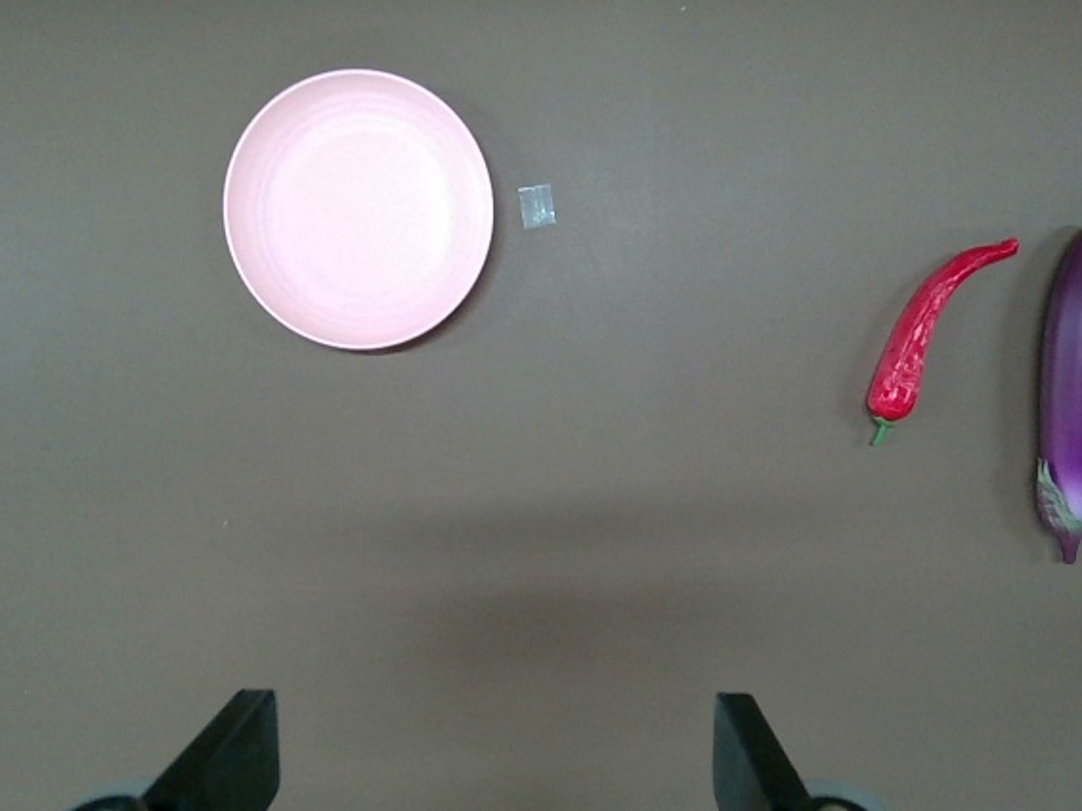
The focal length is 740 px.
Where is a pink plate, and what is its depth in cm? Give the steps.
Pixel: (358, 211)
Edges: (259, 110), (455, 307)
Span in pixels = √((455 − 259)² + (307 − 110)²) = 278 px
True span ≈ 19.9 cm
Depth = focal length × true span / span in pixels = 740 × 19.9 / 278 = 53.0 cm
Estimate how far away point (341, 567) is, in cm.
58.7
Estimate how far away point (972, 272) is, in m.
0.522
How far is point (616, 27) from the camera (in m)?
0.534
